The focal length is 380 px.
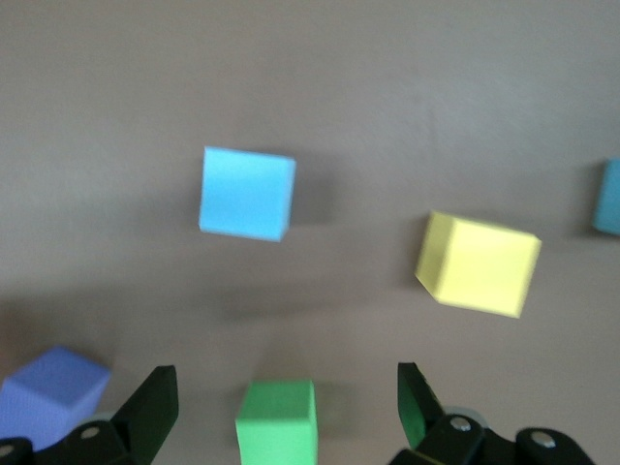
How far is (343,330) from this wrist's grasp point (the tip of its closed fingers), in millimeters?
188

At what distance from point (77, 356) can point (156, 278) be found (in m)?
0.117

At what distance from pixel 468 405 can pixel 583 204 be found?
0.680ft

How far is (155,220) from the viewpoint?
13.18 inches

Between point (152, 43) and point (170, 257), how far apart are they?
0.597ft

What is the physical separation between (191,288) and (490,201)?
0.903ft

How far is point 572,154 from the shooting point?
30.5cm

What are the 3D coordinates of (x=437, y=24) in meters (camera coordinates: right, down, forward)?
(0.098, -0.165, 0.292)

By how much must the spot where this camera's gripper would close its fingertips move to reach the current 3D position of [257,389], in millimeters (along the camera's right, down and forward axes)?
(-41, 87, 188)

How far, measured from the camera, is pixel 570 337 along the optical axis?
33.5 centimetres

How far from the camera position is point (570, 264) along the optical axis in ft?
1.059

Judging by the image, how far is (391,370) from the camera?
0.349 meters

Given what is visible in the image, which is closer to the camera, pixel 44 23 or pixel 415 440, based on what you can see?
pixel 415 440

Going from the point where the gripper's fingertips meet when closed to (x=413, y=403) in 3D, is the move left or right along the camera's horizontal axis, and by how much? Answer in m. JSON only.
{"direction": "right", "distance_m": 0.044}

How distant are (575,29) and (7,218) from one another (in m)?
0.509

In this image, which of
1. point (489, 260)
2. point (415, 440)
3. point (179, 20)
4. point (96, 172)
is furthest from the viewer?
point (96, 172)

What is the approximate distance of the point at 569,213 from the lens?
31.4 cm

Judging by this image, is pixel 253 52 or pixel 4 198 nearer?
pixel 253 52

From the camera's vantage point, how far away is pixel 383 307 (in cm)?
33.9

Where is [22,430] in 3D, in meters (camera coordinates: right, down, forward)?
(-0.242, 0.164, 0.311)

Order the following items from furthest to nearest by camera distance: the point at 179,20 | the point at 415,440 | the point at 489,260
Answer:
the point at 179,20 > the point at 489,260 > the point at 415,440

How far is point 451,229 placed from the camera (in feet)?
0.886

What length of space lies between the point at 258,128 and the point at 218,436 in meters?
0.302

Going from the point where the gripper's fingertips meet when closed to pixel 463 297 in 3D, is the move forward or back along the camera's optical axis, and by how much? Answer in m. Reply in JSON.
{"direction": "forward", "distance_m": 0.111}

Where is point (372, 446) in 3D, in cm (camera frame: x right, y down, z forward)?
(5.9, 20.9, 36.6)

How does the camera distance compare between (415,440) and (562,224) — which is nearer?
(415,440)

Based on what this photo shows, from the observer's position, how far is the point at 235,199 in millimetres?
266
